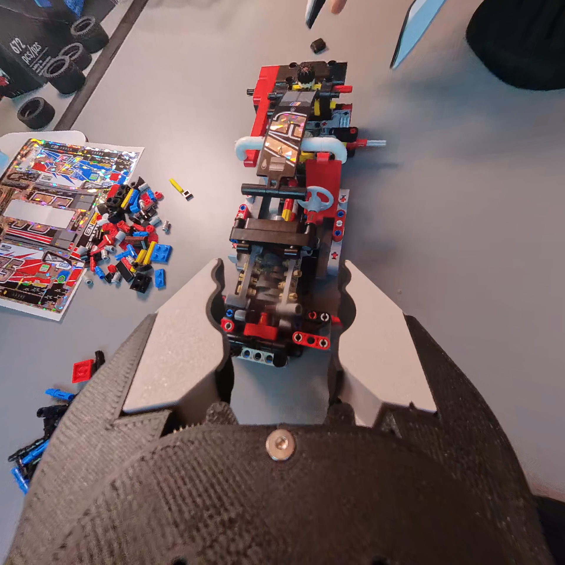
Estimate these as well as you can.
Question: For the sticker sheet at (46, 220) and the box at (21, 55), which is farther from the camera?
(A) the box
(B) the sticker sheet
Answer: A

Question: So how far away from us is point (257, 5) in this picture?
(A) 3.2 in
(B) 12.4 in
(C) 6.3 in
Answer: B

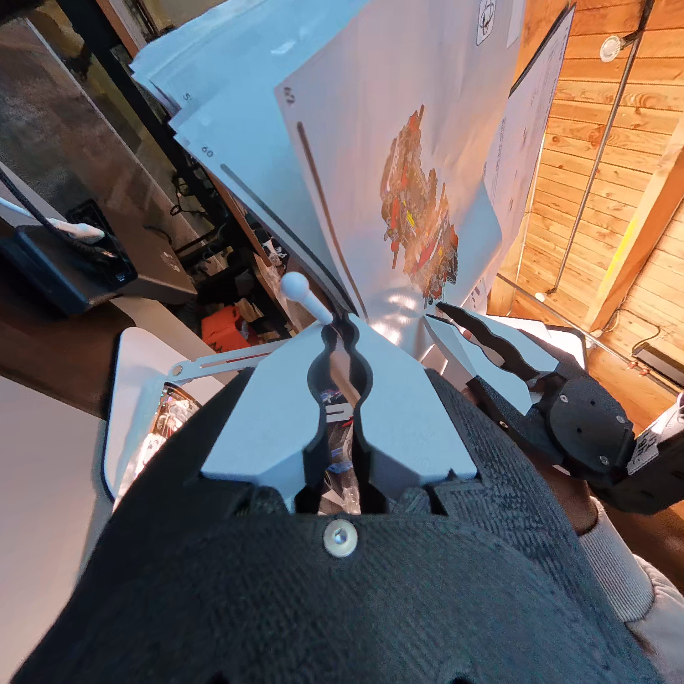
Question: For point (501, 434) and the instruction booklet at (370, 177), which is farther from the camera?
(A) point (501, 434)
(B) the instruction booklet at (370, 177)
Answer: B

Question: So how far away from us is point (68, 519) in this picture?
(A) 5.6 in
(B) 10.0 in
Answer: A

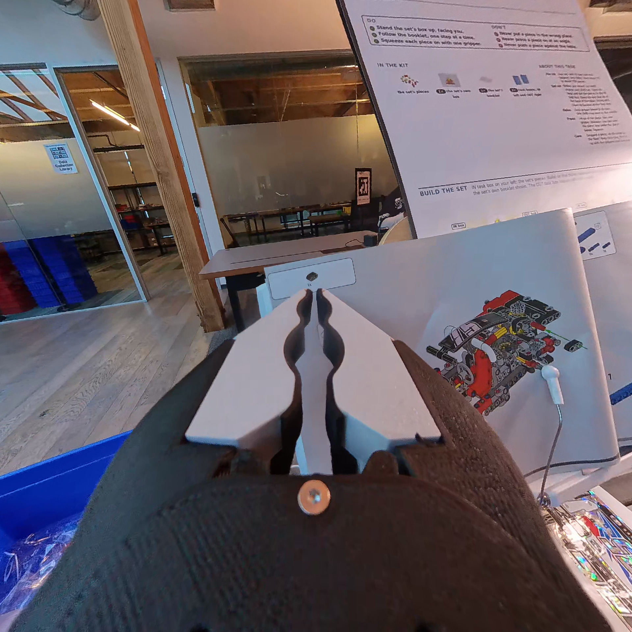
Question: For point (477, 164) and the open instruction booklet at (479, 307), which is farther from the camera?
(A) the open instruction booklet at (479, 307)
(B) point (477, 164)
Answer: B

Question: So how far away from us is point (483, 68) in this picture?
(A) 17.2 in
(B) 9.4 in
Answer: B

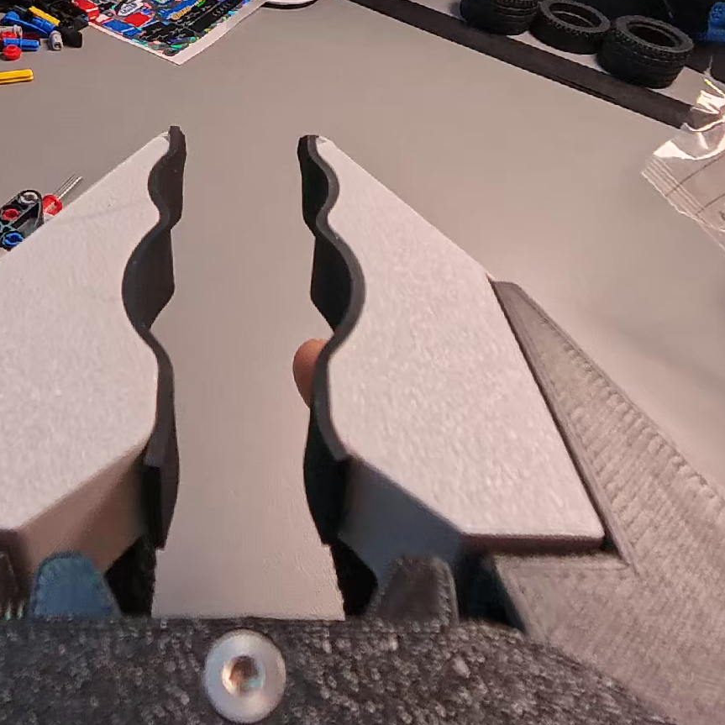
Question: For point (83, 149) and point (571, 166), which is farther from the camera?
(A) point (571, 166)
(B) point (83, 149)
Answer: A

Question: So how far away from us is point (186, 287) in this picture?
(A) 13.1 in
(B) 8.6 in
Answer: B

